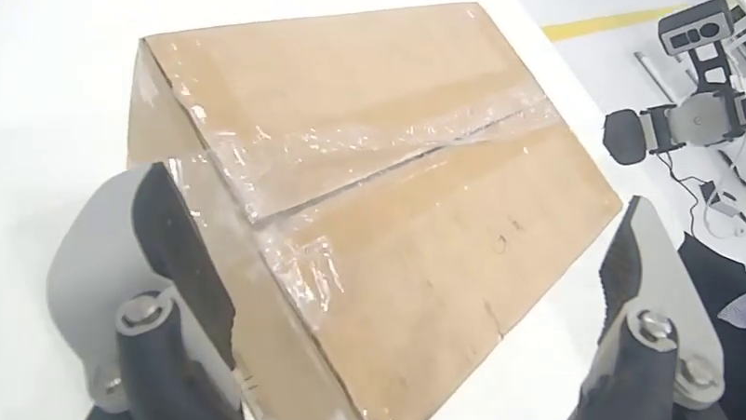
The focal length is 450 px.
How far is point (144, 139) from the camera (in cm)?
26.3
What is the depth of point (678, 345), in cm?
8.3
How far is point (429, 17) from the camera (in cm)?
37.0
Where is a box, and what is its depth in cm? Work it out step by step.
Position in the image: (385, 189)
Endpoints: (238, 25), (477, 363)
Size in pixels = √((477 − 238)² + (363 − 25)²) = 414 px
Physical size ≈ 23.7 cm
Distance from the camera = focal length × physical size ÷ size in pixels = 450 × 23.7 ÷ 414 = 25.8 cm
